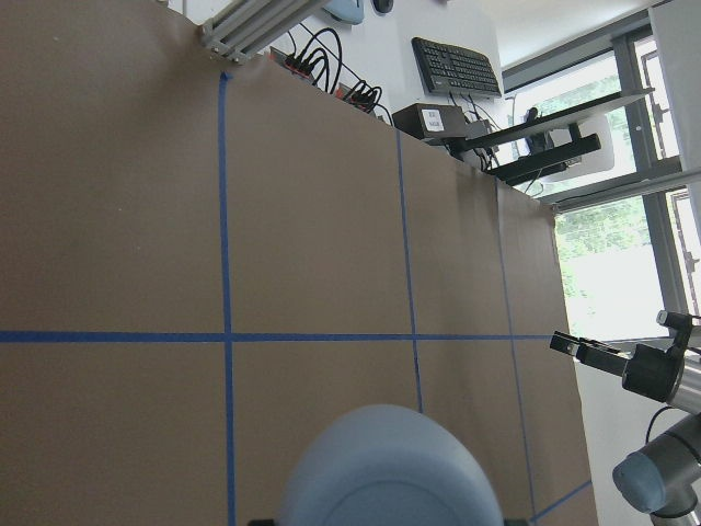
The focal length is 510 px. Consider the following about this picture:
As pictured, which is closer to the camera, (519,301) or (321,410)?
(321,410)

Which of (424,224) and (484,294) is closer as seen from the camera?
(424,224)

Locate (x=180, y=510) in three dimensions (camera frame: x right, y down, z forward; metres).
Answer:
(-0.180, 0.258, 0.535)

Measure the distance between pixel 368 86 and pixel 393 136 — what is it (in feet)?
0.469

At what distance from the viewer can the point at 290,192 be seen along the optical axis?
0.734 m

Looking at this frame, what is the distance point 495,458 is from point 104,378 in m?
0.816

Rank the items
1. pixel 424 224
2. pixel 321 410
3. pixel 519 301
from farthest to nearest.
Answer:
pixel 519 301 > pixel 424 224 > pixel 321 410

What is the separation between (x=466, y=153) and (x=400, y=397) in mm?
704

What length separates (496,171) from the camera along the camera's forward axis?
4.459 feet

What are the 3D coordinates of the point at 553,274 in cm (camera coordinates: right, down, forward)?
(58.6, 2.7, 146.6)

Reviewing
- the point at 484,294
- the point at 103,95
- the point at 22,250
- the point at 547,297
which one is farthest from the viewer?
the point at 547,297

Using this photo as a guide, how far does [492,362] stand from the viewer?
43.42 inches

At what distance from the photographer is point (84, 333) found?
496mm

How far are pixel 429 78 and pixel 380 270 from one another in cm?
67.3

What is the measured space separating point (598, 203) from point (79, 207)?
1.381 m

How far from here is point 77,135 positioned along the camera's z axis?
519 millimetres

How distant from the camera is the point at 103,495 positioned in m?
0.483

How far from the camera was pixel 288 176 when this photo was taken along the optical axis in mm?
735

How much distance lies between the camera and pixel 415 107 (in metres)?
1.145

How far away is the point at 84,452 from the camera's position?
1.566ft

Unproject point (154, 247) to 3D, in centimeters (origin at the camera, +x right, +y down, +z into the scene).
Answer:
(-21.7, -2.0, 56.4)

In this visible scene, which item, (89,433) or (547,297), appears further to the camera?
(547,297)

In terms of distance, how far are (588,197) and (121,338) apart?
1363 mm
